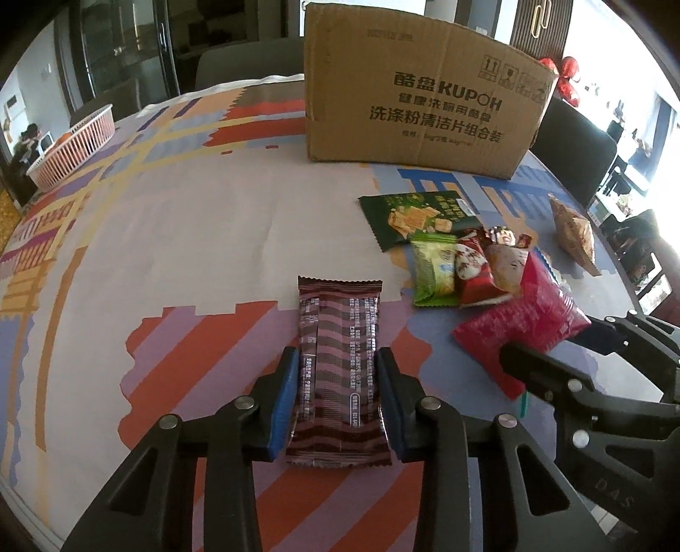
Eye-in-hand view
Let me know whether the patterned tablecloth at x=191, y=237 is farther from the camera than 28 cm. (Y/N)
N

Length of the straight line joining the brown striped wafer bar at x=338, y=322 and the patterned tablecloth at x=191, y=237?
12.7 cm or so.

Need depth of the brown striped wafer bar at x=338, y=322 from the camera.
Around 12.7 cm.

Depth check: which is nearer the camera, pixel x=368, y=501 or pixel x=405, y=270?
Closer: pixel x=368, y=501

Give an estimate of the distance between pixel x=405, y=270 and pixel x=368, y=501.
Best guess: 13.3 cm.

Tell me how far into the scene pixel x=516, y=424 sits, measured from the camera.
That's 6.0 cm.

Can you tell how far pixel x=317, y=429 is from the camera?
I'd estimate 10.0 cm.

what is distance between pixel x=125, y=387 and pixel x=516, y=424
Roughly 18.8 cm in a straight line.

